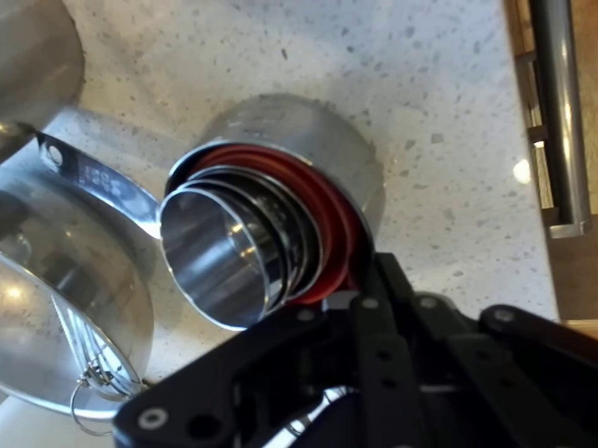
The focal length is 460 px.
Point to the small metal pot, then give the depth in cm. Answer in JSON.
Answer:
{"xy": [314, 134], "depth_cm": 16.4}

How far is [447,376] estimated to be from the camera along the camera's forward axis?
0.100m

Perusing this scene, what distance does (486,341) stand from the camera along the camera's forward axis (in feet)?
0.333

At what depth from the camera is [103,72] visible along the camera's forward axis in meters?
0.199

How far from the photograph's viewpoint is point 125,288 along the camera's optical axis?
235mm

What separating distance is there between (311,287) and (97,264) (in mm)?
118

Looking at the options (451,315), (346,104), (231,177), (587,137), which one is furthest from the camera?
(587,137)

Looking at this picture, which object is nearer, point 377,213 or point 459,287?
point 377,213

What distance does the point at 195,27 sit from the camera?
17.3 centimetres

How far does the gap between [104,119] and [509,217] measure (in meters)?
0.187

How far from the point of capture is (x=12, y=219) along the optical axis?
198mm

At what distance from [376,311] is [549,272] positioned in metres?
0.123

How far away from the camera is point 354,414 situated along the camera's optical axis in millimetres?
86

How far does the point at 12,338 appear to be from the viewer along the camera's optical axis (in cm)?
31.8

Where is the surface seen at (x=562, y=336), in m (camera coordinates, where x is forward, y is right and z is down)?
(0.110, 0.063, 0.027)

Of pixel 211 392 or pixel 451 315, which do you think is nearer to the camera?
pixel 211 392

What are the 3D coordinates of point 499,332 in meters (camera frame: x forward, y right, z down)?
(0.115, 0.050, 0.027)

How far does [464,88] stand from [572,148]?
0.118m
